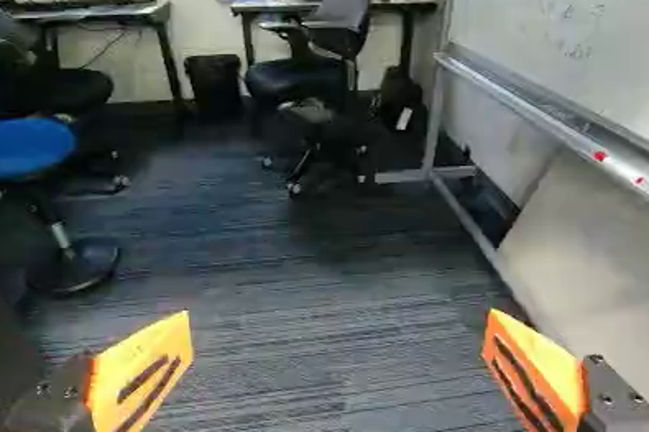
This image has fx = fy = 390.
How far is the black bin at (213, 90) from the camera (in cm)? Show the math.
True size ≈ 42.6 cm
Edge pixels: (212, 56), (214, 120)
Apparent size = √((214 - 212)² + (120 - 56)²) = 64 px
Distance from the camera = focal length · true size / apparent size = 390 · 42.6 / 64 = 259.6 cm
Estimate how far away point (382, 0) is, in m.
2.436
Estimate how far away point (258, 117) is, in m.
2.864
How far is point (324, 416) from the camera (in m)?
1.077
